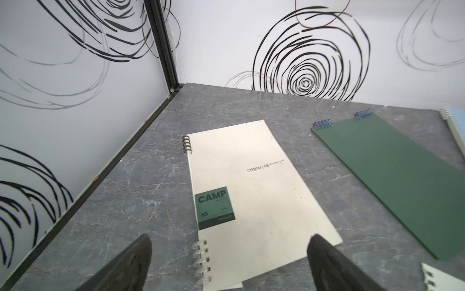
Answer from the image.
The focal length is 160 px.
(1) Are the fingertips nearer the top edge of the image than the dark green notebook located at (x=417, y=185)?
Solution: no
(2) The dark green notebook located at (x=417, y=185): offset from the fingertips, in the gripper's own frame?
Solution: 32.4 cm right, then 9.5 cm down, then 16.1 cm forward
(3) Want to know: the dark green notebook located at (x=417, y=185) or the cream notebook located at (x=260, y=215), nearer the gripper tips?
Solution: the cream notebook
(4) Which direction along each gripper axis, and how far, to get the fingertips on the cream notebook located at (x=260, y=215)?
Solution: 4.4 cm right, then 10.7 cm down, then 11.2 cm forward
